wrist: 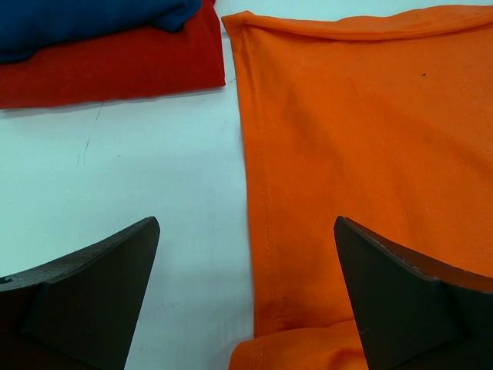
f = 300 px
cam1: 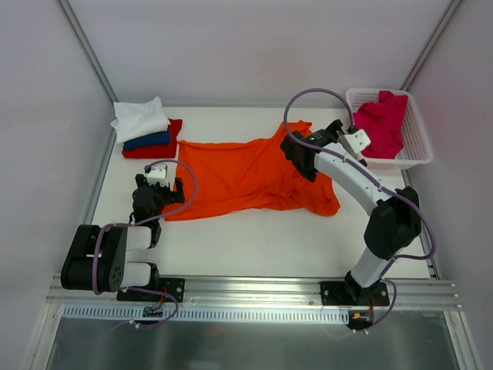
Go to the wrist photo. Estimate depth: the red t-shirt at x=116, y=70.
~232 millimeters

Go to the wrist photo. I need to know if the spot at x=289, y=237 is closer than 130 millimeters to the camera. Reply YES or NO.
NO

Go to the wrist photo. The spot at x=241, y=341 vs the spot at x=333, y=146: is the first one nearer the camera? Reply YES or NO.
YES

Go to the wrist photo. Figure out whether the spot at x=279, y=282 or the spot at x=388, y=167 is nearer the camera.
The spot at x=279, y=282

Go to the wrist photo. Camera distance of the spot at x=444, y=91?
~248 millimeters

